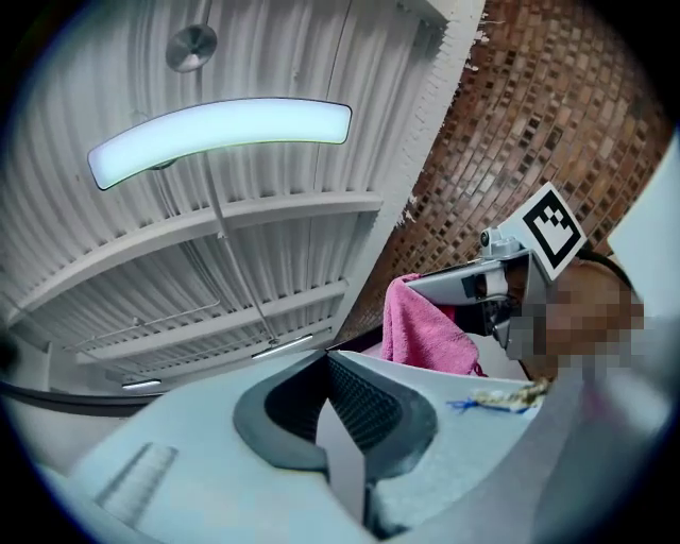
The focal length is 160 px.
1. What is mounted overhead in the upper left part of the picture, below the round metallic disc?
It is a ceiling light fixture.
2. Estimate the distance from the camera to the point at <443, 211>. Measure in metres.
0.9 m
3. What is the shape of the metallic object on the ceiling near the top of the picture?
The metallic object is round.
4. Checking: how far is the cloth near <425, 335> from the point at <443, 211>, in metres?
1.0 m
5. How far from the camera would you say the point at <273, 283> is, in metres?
1.8 m
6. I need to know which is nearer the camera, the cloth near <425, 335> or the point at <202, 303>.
the cloth near <425, 335>
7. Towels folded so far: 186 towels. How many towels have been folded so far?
So far, 186 towels have been folded.
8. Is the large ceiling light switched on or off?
Switched on.
